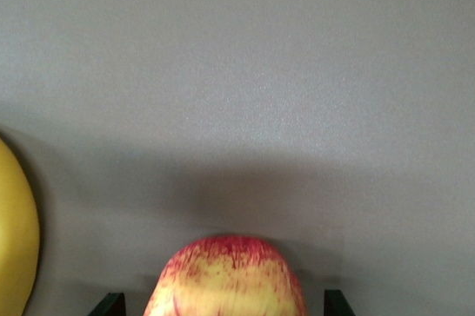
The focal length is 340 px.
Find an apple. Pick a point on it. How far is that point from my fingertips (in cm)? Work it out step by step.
Where the fingertips would meet: pixel (226, 298), depth ≈ 16.4 cm
Apple: pixel (224, 314), depth ≈ 12.0 cm
Forward = object depth − fingertip depth = 12.0 − 16.4 = -4.4 cm
Right of the fingertips ≈ 0.2 cm
Down from the fingertips ≈ -1.1 cm
Straight-line distance = √(forward² + right² + down²) = √((-4.4)² + 0.2² + (-1.1)²) = 4.5 cm
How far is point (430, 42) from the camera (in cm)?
15.7
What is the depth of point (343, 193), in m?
0.17
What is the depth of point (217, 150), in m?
0.17
